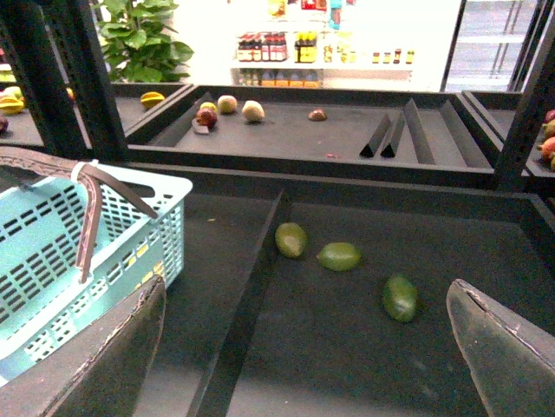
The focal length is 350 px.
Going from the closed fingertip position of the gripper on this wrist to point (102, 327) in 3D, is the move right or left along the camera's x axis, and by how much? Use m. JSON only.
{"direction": "left", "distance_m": 0.046}

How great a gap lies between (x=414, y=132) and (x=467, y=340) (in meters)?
1.305

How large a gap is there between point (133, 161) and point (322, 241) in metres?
0.654

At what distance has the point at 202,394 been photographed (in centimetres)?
44.3

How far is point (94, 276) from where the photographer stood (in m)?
0.423

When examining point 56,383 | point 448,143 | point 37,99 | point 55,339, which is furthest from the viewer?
point 448,143

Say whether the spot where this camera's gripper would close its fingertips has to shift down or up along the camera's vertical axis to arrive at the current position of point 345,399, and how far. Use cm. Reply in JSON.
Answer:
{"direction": "down", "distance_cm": 24.6}

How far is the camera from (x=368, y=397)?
49.5 cm

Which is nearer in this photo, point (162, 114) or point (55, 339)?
point (55, 339)

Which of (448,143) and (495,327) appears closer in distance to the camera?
(495,327)

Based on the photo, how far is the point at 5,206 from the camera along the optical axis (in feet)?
1.836

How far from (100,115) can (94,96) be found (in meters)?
0.050

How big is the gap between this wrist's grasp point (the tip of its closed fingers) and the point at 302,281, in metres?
0.591

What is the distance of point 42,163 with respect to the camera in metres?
0.429

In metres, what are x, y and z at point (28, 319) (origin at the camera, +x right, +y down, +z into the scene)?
(-0.435, 0.185, 0.595)

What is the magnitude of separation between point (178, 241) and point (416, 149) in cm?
87.8

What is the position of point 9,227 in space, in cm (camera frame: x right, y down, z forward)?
(-44.6, 2.4, 57.0)

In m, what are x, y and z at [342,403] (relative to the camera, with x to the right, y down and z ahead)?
(0.093, 0.272, 0.490)

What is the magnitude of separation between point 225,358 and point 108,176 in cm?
29.5

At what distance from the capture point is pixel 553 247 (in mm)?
704

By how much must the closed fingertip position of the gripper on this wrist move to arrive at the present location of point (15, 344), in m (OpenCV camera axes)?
(-0.275, 0.111, 0.248)

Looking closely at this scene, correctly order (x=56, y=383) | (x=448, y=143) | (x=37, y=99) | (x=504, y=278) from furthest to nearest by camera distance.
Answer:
(x=448, y=143), (x=37, y=99), (x=504, y=278), (x=56, y=383)

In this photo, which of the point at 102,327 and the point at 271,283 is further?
the point at 271,283

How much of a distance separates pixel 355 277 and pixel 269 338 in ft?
0.710

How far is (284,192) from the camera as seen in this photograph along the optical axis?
896 mm

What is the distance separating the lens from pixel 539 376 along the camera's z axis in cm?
6.9

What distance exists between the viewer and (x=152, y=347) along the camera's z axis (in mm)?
90
